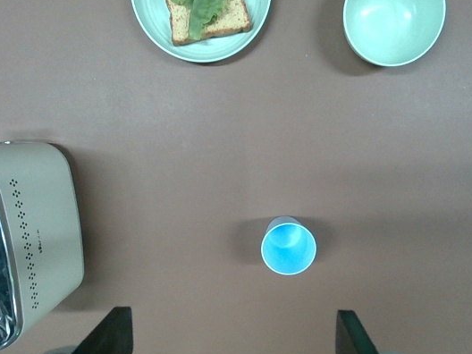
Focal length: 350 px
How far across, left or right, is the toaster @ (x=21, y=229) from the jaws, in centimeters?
left 27.6 cm
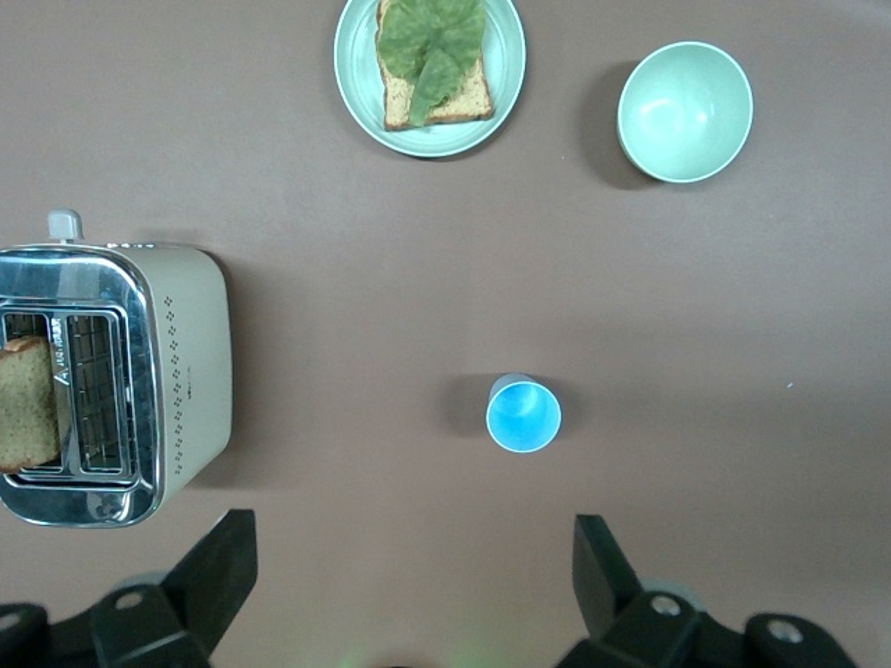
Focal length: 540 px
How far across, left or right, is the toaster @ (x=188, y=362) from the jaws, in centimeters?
left 23.8 cm
